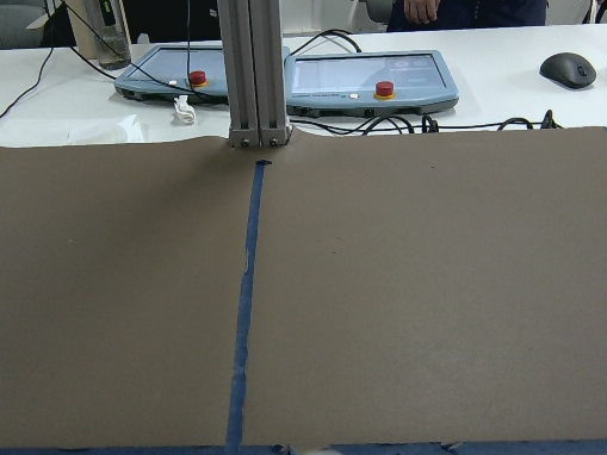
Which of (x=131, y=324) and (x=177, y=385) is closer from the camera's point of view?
(x=177, y=385)

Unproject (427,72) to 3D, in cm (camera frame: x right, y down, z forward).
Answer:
(22.2, -28.0, 99.1)

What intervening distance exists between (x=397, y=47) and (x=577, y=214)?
781 mm

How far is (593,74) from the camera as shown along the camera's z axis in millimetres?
983

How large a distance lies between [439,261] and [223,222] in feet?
0.663

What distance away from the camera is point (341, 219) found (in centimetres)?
52.4

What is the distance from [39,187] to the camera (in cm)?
58.9

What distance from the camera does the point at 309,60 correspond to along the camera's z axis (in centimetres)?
106.6

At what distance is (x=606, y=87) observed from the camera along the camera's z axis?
0.984m

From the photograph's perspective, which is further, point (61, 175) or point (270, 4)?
point (61, 175)

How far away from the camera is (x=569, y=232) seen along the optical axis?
0.497 m

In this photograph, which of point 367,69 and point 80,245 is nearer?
point 80,245

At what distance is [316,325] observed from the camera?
41.9 centimetres

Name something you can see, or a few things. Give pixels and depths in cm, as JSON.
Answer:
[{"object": "upright metal post", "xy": [252, 37], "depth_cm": 55.3}]

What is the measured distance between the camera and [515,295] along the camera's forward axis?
43.7 centimetres

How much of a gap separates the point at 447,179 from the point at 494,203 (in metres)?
0.057

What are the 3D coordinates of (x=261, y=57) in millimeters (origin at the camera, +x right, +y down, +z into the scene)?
(-43, -176, 566)

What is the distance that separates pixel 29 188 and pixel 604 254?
0.566m
